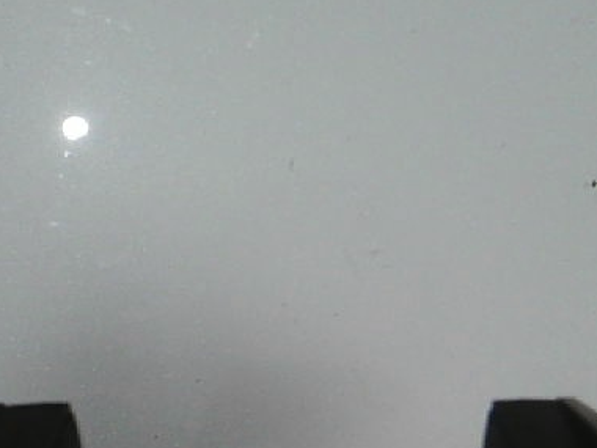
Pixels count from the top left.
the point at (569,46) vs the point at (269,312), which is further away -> That would be the point at (569,46).
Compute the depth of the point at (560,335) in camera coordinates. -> It's roughly 36.2 centimetres from the lens.
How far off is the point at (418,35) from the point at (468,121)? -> Close to 5.8 centimetres.
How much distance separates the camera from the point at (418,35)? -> 42.8 centimetres, roughly.
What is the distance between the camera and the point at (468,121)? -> It's about 40.7 centimetres away.
